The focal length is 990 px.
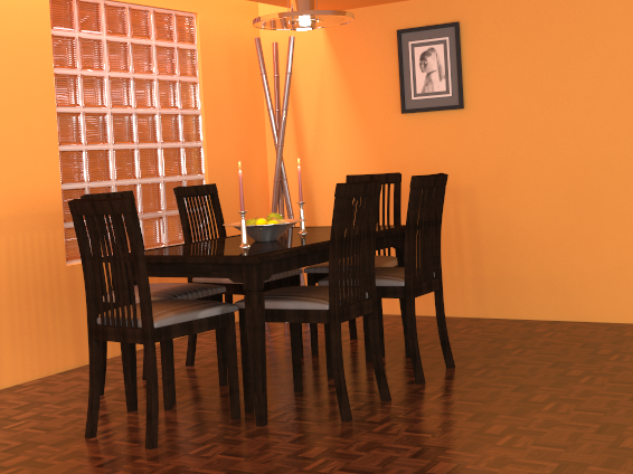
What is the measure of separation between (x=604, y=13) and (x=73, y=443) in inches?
125

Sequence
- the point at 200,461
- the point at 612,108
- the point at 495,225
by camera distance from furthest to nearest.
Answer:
the point at 495,225, the point at 612,108, the point at 200,461

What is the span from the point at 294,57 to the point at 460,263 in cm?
153

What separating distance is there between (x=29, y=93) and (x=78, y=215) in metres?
1.29

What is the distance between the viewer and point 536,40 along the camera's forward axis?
497cm

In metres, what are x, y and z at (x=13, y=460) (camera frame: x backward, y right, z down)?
(-3.13, -0.95, 0.70)

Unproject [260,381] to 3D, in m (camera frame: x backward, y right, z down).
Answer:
(-3.34, -0.19, 0.48)

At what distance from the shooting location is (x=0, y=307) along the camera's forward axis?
13.7 feet

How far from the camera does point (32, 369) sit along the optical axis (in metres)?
4.33

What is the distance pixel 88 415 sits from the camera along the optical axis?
3349 mm

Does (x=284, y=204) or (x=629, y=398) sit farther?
(x=284, y=204)

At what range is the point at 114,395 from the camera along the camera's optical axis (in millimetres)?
3954

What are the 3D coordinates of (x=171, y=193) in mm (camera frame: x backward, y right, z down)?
(-5147, -754, -225)

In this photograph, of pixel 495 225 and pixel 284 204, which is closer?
pixel 495 225

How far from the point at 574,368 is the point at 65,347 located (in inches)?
87.1

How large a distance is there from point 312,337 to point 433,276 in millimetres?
755

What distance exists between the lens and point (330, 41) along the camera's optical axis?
18.3 ft

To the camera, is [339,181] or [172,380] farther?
[339,181]

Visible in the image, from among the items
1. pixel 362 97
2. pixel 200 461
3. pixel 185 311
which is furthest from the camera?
pixel 362 97

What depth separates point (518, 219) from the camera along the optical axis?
5114 millimetres

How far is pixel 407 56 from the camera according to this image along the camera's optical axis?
5.32m

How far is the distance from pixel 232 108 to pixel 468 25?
1.40 m

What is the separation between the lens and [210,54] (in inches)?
213
